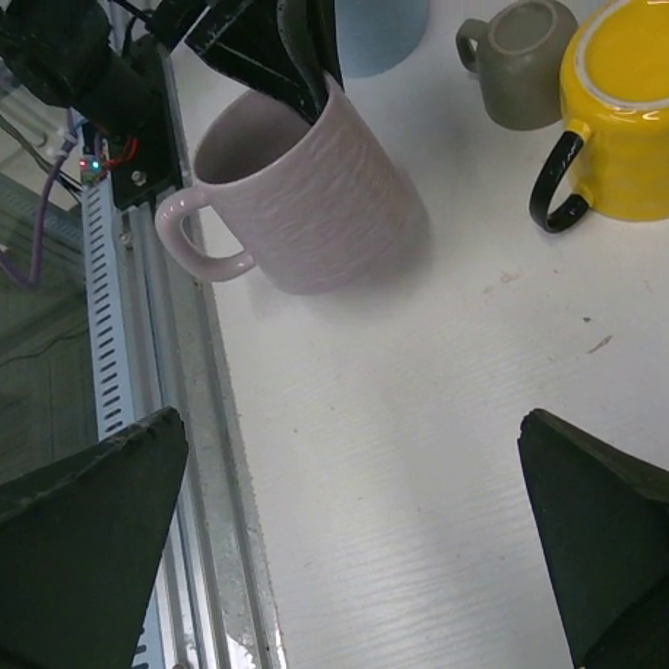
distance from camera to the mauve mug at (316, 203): 0.28 metres
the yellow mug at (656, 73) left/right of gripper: right
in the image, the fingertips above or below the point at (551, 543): above
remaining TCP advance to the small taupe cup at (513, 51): 0.27 metres
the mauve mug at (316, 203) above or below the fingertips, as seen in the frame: above
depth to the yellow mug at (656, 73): 0.26 metres
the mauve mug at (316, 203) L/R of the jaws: left
